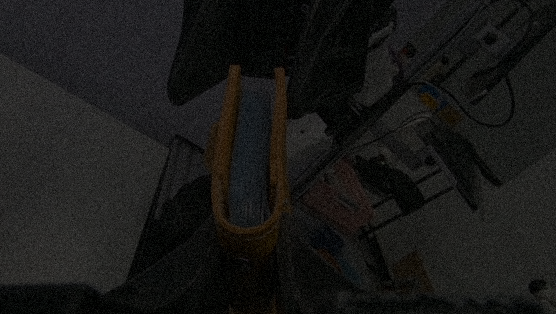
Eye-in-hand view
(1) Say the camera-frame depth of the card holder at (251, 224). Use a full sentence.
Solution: The photo places the card holder at (251, 224) at a depth of 9.8 centimeters.
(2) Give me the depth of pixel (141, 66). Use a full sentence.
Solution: Pixel (141, 66) has a depth from the camera of 78.0 centimeters.
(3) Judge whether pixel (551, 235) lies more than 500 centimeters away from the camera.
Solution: No
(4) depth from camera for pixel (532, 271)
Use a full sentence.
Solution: From the lens, pixel (532, 271) is about 219.5 centimeters away.
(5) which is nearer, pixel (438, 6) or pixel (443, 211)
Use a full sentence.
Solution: From the camera's viewpoint, the closer of pixel (438, 6) and pixel (443, 211) is pixel (438, 6).
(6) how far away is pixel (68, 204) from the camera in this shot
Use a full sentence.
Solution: From the viewpoint of this photo, pixel (68, 204) is 57.5 centimeters away.
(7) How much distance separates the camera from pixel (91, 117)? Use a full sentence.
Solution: Pixel (91, 117) lies at roughly 74.6 centimeters from the camera.
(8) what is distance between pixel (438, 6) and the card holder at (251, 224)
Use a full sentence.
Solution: As the crow flies, pixel (438, 6) to the card holder at (251, 224) is 88.8 centimeters.
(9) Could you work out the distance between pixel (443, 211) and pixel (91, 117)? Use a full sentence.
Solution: Between pixel (443, 211) and pixel (91, 117), the distance is 267.0 centimeters.
